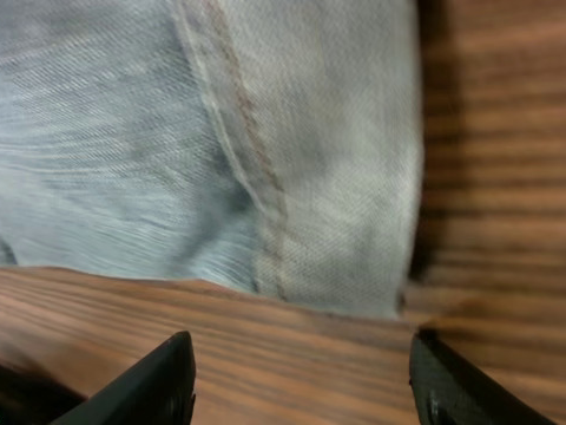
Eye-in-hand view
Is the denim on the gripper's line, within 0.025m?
Nope.

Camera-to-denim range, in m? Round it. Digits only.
0.09

